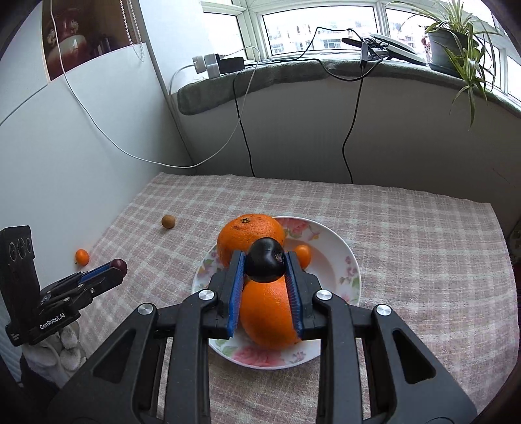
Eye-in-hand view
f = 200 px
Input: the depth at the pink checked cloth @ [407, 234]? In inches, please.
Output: That's 9 in.
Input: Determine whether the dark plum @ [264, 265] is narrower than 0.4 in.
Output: Nope
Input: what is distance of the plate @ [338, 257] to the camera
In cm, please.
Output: 20 cm, roughly.
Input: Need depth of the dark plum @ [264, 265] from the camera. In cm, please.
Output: Approximately 11 cm.
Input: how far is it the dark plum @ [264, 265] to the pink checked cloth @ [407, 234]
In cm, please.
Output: That's roughly 22 cm.
